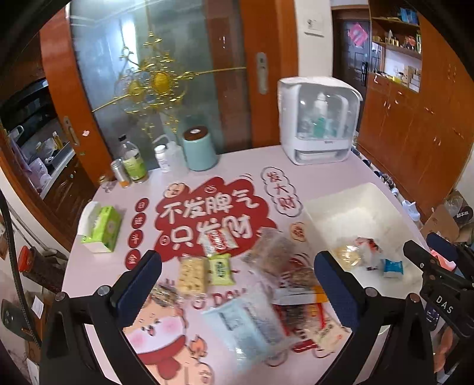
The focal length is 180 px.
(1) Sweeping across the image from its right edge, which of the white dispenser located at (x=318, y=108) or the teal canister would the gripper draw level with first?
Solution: the white dispenser
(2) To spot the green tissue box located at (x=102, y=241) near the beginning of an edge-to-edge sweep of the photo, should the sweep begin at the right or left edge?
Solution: left
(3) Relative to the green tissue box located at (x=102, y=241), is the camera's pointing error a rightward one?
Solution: yes
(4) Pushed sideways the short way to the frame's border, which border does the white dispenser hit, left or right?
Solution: right
